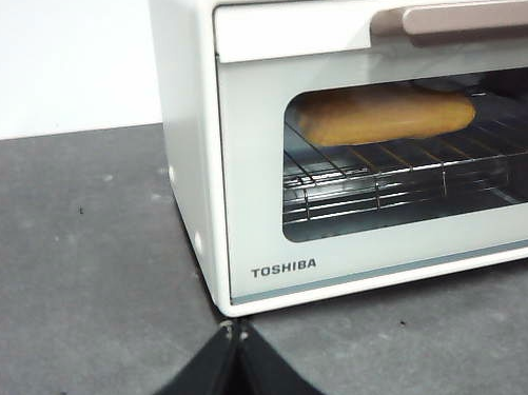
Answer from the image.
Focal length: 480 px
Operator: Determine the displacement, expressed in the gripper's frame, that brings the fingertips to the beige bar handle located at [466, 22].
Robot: right 9.8 centimeters / up 8.6 centimeters / forward 12.2 centimeters
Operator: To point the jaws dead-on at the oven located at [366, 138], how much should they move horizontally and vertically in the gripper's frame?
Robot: right 8.4 centimeters / up 2.3 centimeters
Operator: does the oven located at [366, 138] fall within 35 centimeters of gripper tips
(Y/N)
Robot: Y
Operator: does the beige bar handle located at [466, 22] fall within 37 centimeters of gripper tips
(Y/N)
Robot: Y
